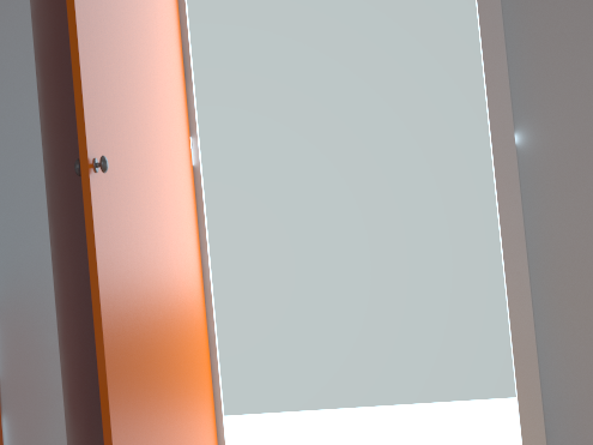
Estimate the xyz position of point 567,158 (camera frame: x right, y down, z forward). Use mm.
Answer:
(761, -179, 3153)

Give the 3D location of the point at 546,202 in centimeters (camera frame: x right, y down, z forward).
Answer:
(71, -6, 315)

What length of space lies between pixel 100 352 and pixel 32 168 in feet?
1.45

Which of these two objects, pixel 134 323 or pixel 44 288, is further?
pixel 134 323

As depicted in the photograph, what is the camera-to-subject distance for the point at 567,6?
3175 millimetres

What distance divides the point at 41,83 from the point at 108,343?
62cm

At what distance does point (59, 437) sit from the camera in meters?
2.31

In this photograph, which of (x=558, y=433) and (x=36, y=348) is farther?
(x=558, y=433)

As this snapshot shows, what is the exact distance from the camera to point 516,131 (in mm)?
3170

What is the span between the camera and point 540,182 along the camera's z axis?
10.4 ft

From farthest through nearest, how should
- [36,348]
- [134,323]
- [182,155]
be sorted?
[182,155]
[134,323]
[36,348]

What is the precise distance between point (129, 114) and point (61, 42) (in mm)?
245

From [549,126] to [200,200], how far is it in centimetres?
103

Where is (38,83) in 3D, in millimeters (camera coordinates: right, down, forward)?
(-586, -318, 2377)

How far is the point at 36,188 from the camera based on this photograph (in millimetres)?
2349

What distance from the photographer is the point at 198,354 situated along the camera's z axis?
9.97 feet

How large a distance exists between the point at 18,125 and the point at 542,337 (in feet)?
5.34

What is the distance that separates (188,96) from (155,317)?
2.74ft

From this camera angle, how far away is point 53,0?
256 centimetres

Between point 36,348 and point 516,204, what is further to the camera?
point 516,204

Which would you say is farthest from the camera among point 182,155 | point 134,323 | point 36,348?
point 182,155

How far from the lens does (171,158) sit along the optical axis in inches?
117

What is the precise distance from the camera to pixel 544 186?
315 cm
